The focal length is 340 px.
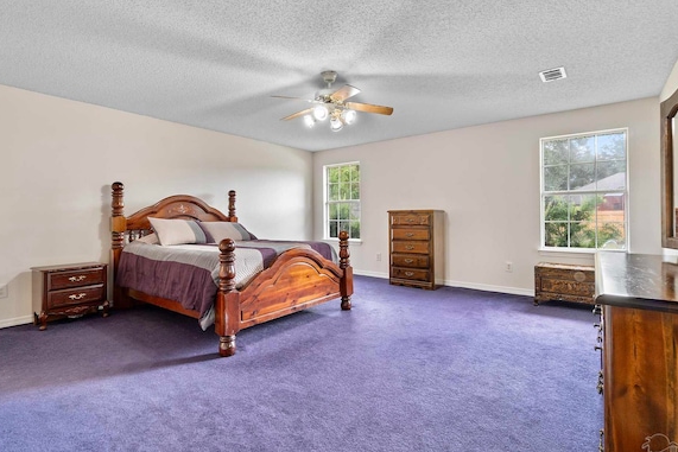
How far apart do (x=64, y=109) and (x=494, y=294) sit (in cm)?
564

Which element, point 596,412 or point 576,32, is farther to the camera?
point 576,32

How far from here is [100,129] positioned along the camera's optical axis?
3918 millimetres

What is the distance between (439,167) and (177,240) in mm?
3844

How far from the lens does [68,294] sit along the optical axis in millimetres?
3342

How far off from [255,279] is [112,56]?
85.1 inches

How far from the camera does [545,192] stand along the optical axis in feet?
14.6

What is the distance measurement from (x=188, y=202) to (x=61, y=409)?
3151 mm

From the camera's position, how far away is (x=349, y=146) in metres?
6.25

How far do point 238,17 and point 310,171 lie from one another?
4602 mm

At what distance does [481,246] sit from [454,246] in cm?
39

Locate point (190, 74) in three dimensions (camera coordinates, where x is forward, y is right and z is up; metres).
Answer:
(3.03, -1.35, 1.38)

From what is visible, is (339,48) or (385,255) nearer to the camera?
(339,48)

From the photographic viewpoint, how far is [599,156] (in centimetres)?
416

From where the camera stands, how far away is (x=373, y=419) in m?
1.81

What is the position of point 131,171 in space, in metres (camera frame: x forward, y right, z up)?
(4.20, -2.62, 0.69)

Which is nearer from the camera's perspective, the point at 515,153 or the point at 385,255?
the point at 515,153

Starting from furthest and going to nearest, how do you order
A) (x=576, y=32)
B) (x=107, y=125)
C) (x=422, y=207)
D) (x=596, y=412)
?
(x=422, y=207) → (x=107, y=125) → (x=576, y=32) → (x=596, y=412)

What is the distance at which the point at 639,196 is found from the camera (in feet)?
12.7

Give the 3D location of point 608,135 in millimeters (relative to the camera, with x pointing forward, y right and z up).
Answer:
(4093, 3162, 1064)

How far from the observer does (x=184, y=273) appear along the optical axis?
120 inches

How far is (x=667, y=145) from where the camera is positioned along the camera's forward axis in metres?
2.02

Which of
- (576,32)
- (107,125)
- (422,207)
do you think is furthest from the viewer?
(422,207)
